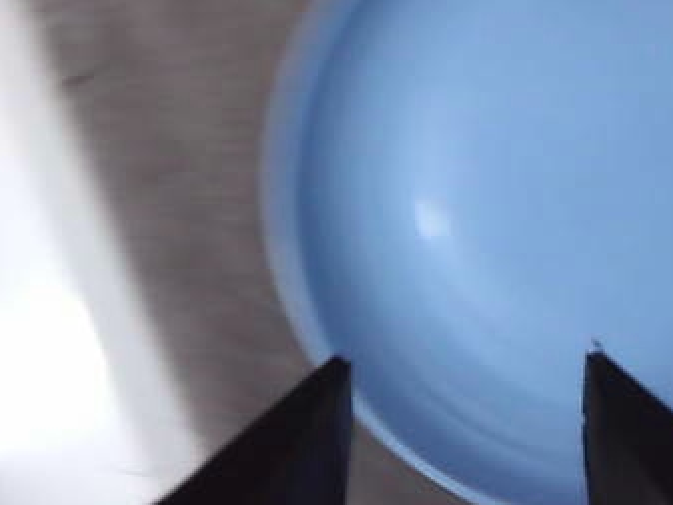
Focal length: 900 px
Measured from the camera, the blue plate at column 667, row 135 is 25.0 centimetres away.
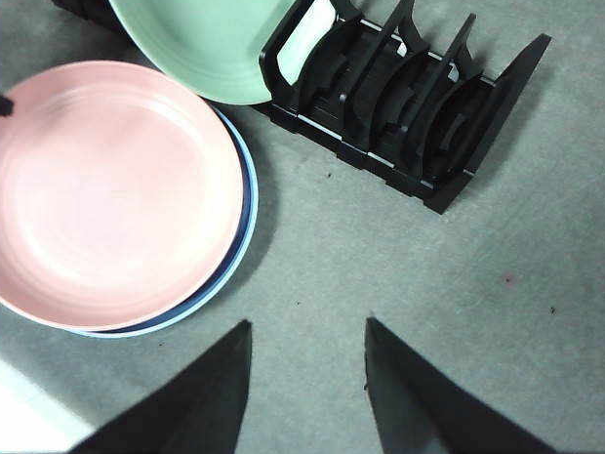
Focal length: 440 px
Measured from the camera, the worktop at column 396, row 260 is 34.0 centimetres away.
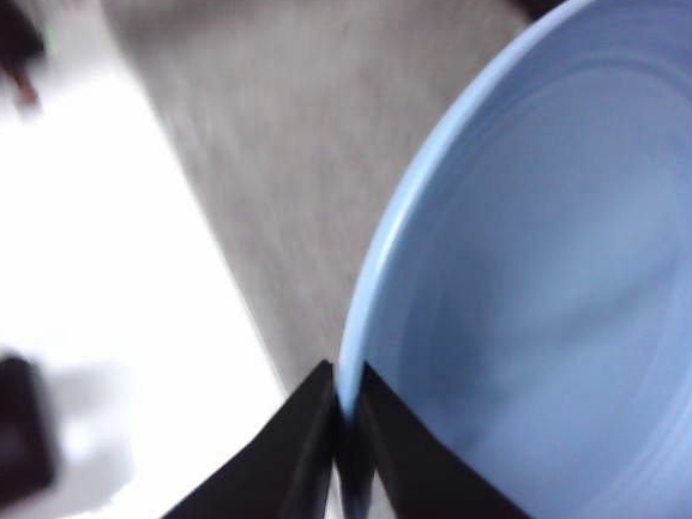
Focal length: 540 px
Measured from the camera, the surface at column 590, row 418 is 16.8 centimetres away.
